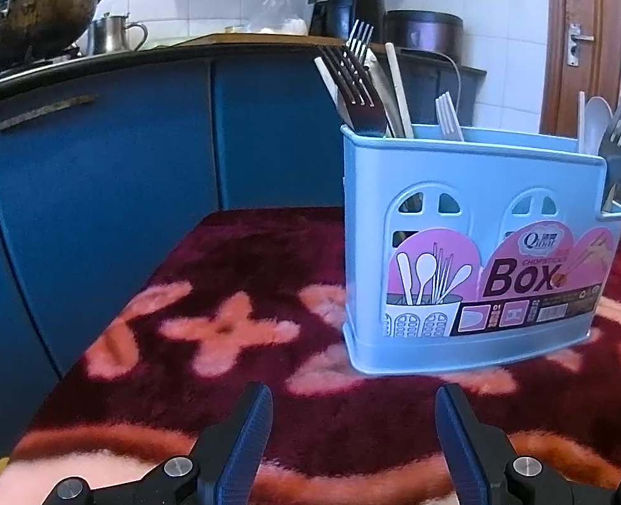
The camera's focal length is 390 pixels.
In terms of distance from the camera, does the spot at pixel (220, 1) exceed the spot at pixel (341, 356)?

yep

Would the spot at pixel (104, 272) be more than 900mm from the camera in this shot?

nope

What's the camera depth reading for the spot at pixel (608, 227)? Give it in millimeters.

The camera is 193mm from the spot at pixel (608, 227).

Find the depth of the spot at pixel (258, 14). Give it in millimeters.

Around 948mm.

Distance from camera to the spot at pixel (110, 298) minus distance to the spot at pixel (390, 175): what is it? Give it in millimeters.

About 387mm.

